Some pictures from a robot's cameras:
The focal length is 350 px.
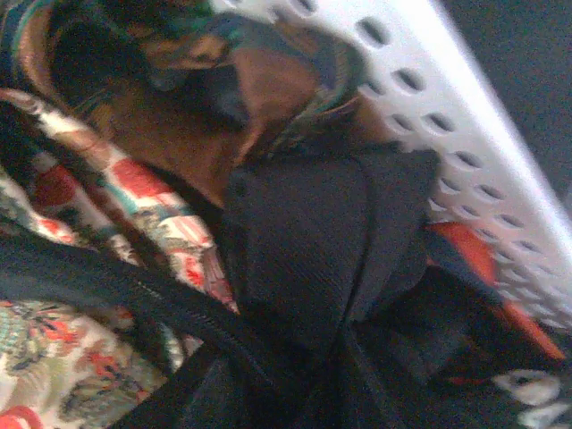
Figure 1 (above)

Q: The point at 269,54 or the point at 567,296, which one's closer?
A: The point at 269,54.
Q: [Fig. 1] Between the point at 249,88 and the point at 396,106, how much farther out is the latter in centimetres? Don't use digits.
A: Two centimetres.
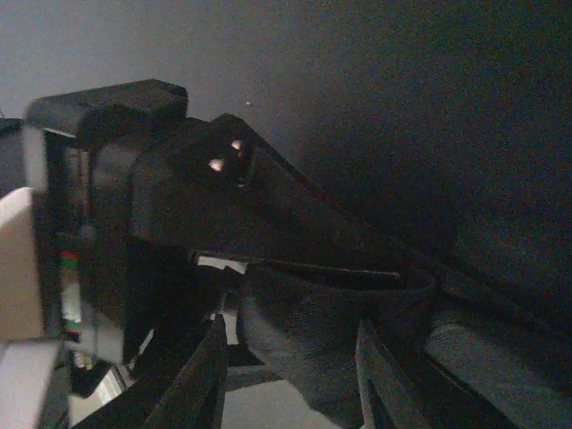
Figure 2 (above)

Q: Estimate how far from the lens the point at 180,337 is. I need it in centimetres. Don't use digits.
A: Twelve centimetres.
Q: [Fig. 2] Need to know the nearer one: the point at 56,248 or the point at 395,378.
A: The point at 395,378.
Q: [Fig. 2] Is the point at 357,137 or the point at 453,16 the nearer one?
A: The point at 453,16.
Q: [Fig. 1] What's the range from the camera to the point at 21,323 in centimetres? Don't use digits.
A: Nine centimetres.
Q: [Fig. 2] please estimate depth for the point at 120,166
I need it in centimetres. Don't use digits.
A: Eight centimetres.
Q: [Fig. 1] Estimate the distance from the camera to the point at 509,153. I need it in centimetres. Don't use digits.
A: Nine centimetres.
